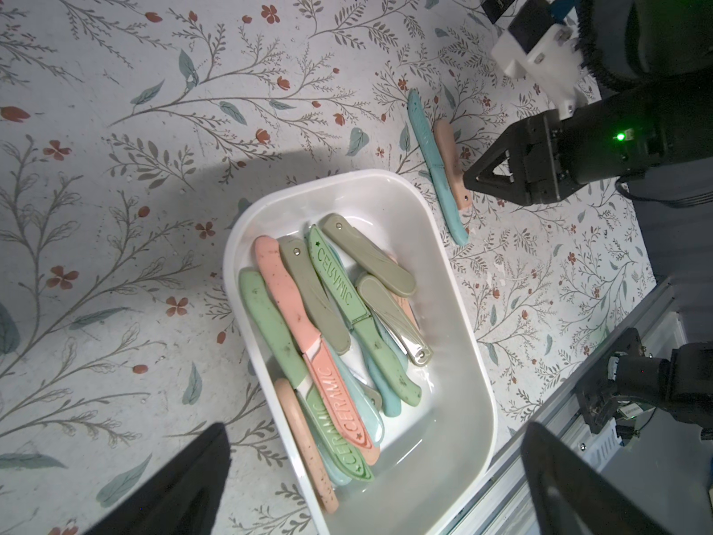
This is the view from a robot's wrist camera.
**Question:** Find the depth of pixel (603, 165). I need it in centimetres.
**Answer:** 21.6 centimetres or so.

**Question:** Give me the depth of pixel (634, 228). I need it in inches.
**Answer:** The camera is 21.2 inches from pixel (634, 228).

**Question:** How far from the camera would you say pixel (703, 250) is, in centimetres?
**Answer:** Approximately 52.9 centimetres.

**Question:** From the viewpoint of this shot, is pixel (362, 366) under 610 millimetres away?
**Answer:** Yes.

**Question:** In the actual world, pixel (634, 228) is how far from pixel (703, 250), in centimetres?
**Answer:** Best guess: 13.6 centimetres.

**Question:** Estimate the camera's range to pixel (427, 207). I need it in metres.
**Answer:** About 0.242 metres from the camera.

